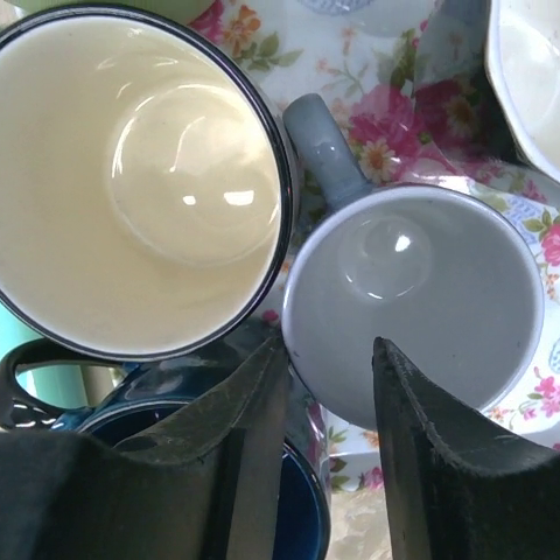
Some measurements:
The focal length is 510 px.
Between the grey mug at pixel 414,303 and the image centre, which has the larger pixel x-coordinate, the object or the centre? the object
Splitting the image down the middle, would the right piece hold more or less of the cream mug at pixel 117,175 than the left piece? less
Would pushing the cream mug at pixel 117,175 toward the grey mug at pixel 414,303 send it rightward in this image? yes
